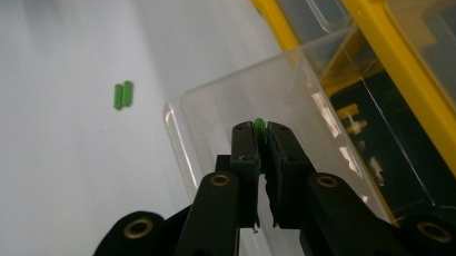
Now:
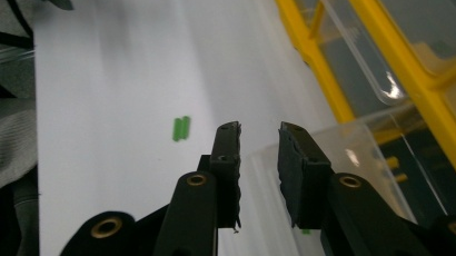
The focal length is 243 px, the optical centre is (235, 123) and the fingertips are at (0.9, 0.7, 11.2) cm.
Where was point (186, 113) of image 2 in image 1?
[128, 77]
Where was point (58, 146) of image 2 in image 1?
out of view
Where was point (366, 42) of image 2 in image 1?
out of view
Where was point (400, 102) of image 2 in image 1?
[343, 25]
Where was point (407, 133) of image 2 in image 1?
[366, 76]
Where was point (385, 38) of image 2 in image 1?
out of view
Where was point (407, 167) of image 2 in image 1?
[367, 113]
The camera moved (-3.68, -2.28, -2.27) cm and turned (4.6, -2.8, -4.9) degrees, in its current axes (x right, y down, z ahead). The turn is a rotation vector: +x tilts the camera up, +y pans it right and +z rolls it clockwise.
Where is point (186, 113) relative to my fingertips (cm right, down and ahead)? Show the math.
Match in image 1: (128, 77)
Lens distortion: small
Without the rotation = (128, 77) rotated by (-4.6, 2.8, 4.9) degrees = (146, 89)
Disparity in x = 146 - 186 = -40 px
Pixels from centre = 146 - 235 = -89 px
Depth = (focal length · move right - pixels from centre · move ahead) / disparity = (243 · (-3.68) - (-89) · (-2.27)) / (-40) = (-894.24 - 202.03) / (-40) = -1096.27 / (-40) = 27.4 cm
Right of the camera = (x - centre x) · depth / focal length = (186 - 235) · 27.4 / 243 = -5.5 cm
Down from the camera = (y - centre y) · depth / focal length = (113 - 123) · 27.4 / 243 = -1.1 cm
From the fingertips = (right, down, depth) - fingertips = (-5.5, -1.1, 27.4) - (0.9, 0.7, 11.2) = (-6.4, -1.8, 16.2) cm
Between the fingers? no
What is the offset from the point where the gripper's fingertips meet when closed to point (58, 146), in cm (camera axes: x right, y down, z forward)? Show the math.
Match in image 1: out of view, so can't triangulate
Depth by eye ≈ 27.0 cm
Right of the camera ≈ -19.9 cm
Down from the camera ≈ 2.6 cm
From the fingertips = (right, down, depth) - fingertips = (-19.9, 2.6, 27.0) - (0.9, 0.7, 11.2) = (-20.8, 1.9, 15.8) cm
Between the fingers? no
